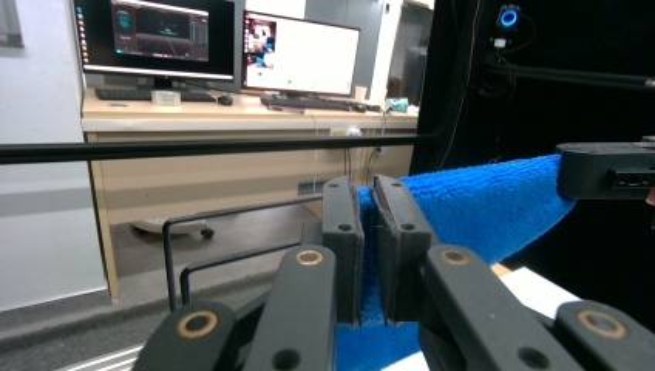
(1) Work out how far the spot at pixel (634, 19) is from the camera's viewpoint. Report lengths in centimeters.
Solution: 105.3 centimeters
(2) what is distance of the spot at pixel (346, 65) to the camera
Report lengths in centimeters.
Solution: 179.7 centimeters
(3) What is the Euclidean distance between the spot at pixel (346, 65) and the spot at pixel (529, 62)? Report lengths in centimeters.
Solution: 85.9 centimeters
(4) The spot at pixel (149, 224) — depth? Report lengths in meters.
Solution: 1.650 meters
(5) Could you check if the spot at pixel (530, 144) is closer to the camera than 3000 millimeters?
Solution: yes
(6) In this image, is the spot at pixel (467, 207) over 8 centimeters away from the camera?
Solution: yes
